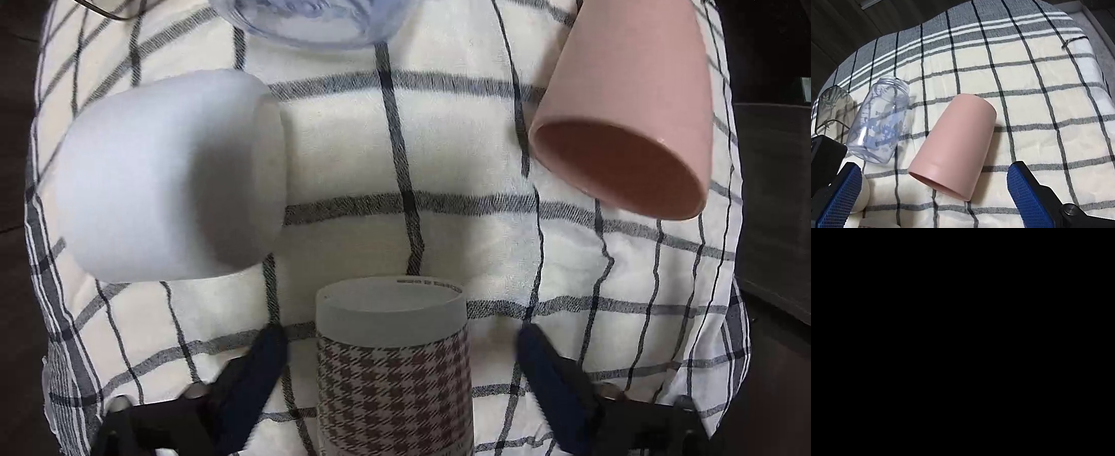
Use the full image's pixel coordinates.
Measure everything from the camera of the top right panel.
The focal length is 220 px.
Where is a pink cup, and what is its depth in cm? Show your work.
Position in the image: (954, 145)
Edges: (930, 131), (986, 156)
Span in the image = sqrt((986 - 930)**2 + (156 - 131)**2) = 61 px
Actual span ~ 6.5 cm
Distance = focal length * actual span / span in the image = 220 * 6.5 / 61 = 23.4 cm
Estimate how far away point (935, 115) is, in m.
0.327
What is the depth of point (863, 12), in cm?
94.3
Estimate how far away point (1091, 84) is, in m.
0.238
